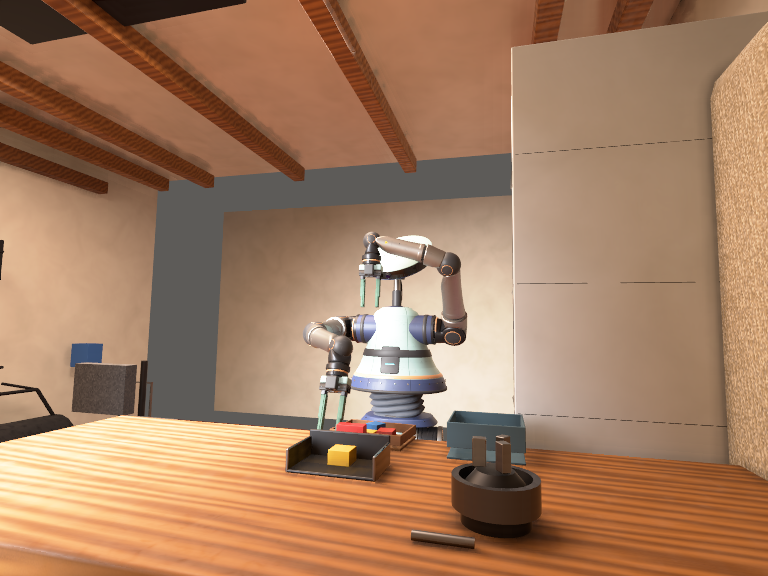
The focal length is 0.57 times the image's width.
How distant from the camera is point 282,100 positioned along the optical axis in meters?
3.424

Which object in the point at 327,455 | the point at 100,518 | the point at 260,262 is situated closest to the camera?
the point at 100,518

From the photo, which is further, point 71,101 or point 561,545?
point 71,101

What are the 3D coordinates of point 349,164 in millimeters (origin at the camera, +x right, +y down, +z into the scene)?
(-369, -1319, 4745)

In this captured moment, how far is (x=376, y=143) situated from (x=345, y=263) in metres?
2.394

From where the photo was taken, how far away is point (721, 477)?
1.056 meters

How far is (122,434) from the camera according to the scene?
137.3cm

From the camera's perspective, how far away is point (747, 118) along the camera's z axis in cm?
110.9

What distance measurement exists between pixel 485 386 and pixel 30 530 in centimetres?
535.1

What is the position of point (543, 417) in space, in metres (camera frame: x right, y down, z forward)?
(0.482, 0.391, 1.341)

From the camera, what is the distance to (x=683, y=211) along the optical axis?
1296mm

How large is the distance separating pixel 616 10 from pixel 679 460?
218.6 cm

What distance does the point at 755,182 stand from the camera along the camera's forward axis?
1076 millimetres

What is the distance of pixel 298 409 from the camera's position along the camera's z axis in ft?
20.633

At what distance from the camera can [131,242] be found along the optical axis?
5.024 m

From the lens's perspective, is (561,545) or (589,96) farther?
(589,96)

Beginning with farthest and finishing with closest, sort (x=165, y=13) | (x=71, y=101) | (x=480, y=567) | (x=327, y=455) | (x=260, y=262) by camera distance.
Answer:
(x=260, y=262) > (x=71, y=101) > (x=165, y=13) > (x=327, y=455) > (x=480, y=567)

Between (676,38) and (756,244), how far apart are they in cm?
70.3

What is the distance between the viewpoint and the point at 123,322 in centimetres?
491.0

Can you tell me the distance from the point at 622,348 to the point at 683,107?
0.739 metres

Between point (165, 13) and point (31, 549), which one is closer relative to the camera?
point (31, 549)

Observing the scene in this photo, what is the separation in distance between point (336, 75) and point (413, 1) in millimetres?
859

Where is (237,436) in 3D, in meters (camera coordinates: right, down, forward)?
(-0.452, 0.458, 1.371)
